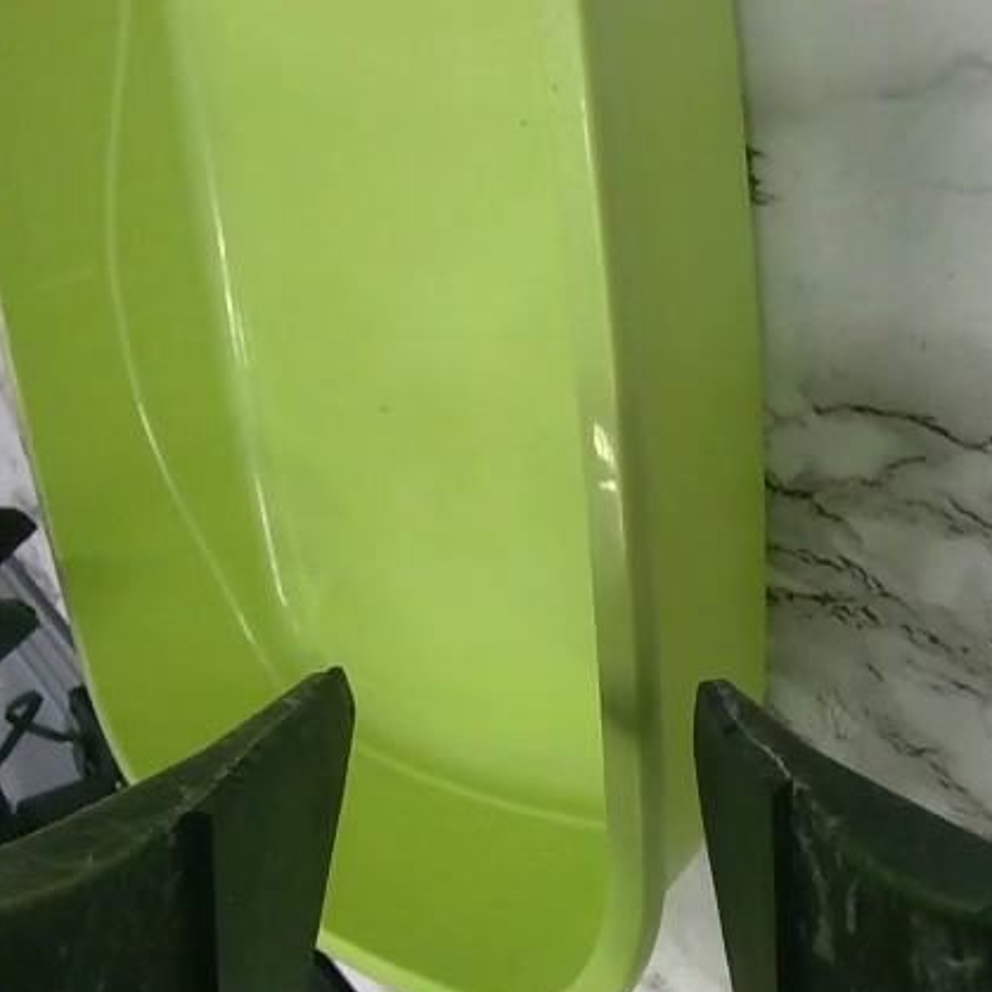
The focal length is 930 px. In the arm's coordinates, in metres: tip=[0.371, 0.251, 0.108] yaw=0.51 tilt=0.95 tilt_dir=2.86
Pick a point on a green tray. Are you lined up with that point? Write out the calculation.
Green tray: pixel (375, 285)
Going straight down, the gripper lands at: (714, 622)
Error right in the image ≈ -0.158 m
Error up in the image ≈ 0.074 m
Image right, in the arm's axes = (cos(yaw), sin(yaw)) = (cos(0.51), sin(0.51)) = (0.873, 0.488)
Image up, in the arm's axes = (-sin(yaw), cos(yaw)) = (-0.488, 0.873)
Move = error right × image right + error up × image up = -0.158 × (0.873, 0.488) + 0.074 × (-0.488, 0.873) = (-0.174, -0.013) m
New position = tip + move = (0.371, 0.251) + (-0.174, -0.013) = (0.197, 0.238) m
Length of the move = √((-0.174)² + (-0.013)²) = 0.174 m
Lined up (within 0.02 m)? 0.174 ≥ 0.02, so no
